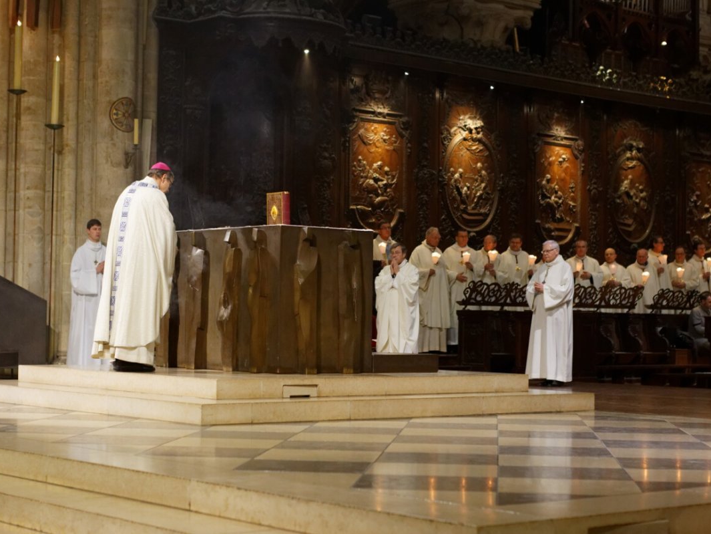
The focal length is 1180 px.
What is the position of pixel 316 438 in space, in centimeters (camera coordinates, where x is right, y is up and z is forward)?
(-24, -102, 704)

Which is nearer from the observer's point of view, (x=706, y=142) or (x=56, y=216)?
(x=56, y=216)

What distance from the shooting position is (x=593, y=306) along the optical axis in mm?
16141

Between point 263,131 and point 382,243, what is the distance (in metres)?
2.20

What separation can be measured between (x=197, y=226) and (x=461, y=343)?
3.81m

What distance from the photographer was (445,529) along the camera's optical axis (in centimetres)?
415

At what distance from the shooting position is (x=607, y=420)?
8.82m

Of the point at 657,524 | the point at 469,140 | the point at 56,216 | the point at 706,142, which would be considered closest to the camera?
the point at 657,524

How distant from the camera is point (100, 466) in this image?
5605mm

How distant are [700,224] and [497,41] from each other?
5.49 metres

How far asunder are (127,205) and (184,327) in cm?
114

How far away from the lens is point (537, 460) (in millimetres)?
6162

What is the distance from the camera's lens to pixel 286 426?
7.75m

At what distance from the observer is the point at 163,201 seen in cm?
945

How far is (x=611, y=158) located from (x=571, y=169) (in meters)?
1.04

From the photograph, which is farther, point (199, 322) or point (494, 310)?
point (494, 310)

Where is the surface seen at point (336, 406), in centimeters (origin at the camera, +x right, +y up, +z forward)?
(-13, -98, 827)

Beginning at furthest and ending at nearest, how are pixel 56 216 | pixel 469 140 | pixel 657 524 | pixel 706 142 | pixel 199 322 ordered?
pixel 706 142 > pixel 469 140 > pixel 56 216 > pixel 199 322 > pixel 657 524

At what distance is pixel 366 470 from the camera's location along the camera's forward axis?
5599 mm

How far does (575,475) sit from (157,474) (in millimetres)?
1974

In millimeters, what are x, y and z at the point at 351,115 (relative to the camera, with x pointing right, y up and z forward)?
(-60, 2249, 17438)

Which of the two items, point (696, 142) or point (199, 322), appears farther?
point (696, 142)

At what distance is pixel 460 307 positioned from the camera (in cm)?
1674
